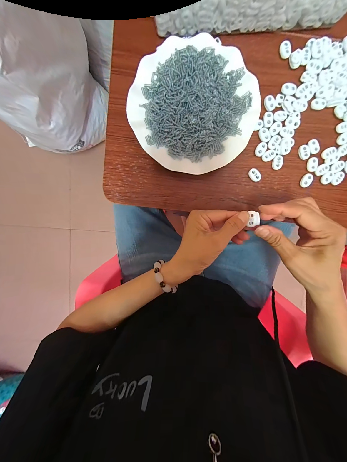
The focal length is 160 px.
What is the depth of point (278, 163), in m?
0.265
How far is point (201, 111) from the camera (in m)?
0.239
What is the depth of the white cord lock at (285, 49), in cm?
25.3
